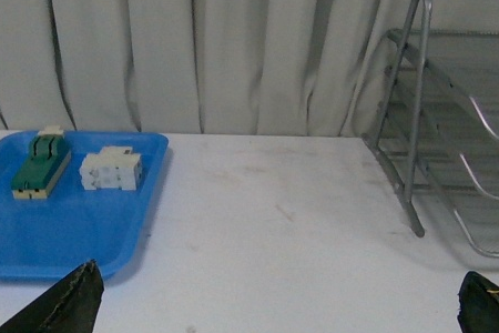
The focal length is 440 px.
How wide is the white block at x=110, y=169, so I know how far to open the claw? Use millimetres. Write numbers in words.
eighty millimetres
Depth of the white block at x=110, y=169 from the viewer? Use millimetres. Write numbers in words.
five hundred eighty-nine millimetres
